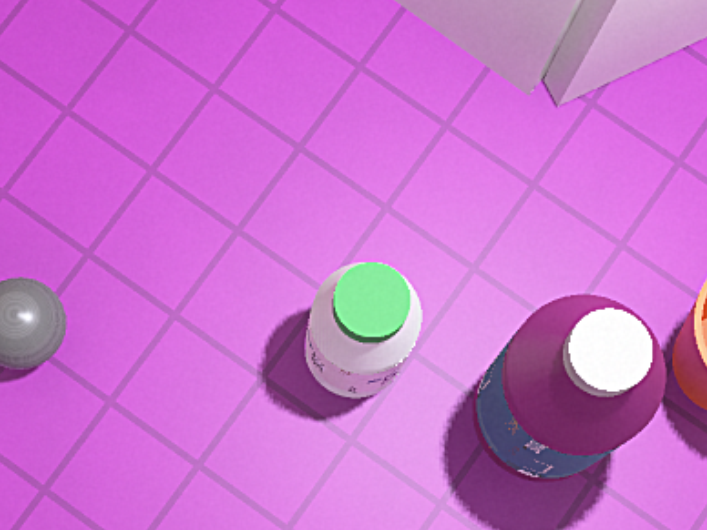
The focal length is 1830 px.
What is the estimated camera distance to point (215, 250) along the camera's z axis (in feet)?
2.669

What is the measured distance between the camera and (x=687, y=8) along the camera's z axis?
77.9 cm

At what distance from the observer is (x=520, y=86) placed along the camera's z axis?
83.7 centimetres

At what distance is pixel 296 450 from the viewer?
795mm

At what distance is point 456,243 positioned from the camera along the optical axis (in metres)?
0.822

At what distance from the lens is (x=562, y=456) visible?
72.0cm
